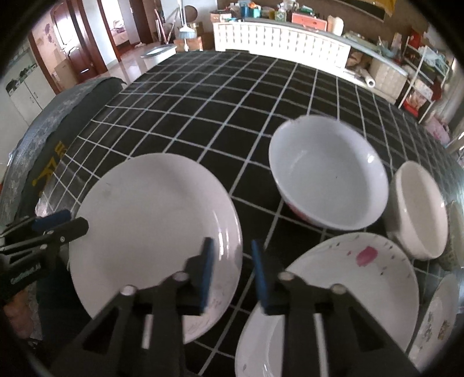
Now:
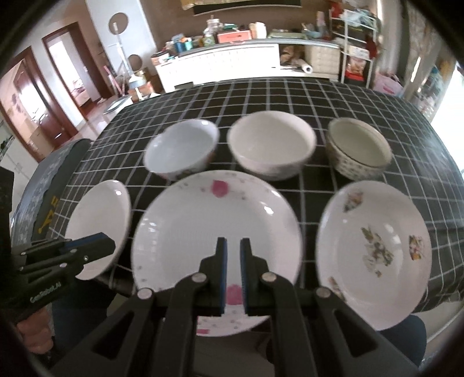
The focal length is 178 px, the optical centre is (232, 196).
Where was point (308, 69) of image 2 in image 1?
[371, 82]
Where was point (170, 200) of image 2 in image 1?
[309, 266]
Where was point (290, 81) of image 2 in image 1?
[392, 107]
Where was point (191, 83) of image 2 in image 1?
[247, 51]
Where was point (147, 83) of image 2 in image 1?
[197, 38]
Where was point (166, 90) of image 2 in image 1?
[216, 50]
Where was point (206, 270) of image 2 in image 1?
on the gripper
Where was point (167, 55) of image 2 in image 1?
[229, 15]
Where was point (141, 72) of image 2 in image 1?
[194, 24]
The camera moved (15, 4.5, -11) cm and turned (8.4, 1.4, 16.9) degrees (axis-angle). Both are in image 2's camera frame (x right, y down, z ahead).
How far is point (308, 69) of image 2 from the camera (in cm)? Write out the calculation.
Match in image 1: (371, 82)
Lens distortion: too large to triangulate
Depth ≈ 122.7 cm
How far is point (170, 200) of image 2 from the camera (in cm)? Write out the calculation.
Match in image 1: (309, 266)
Lens distortion: too large to triangulate
Depth ≈ 22.1 cm
